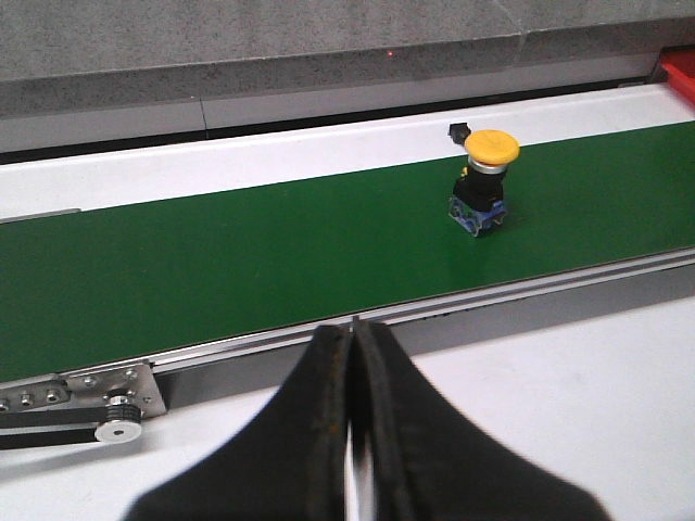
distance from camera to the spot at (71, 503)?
13.4 in.
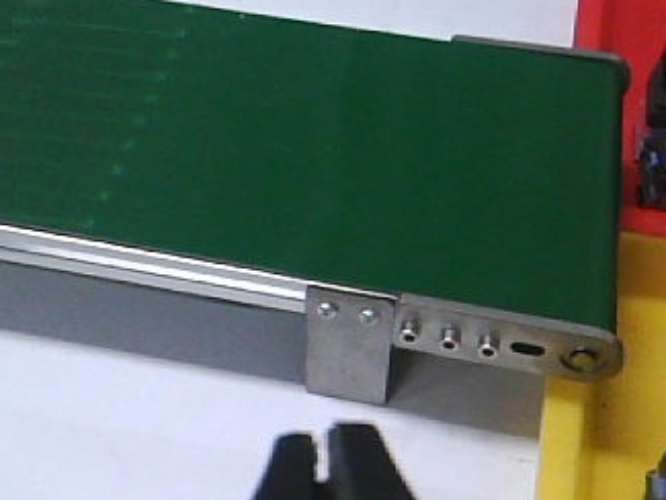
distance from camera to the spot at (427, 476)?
15.5 in.
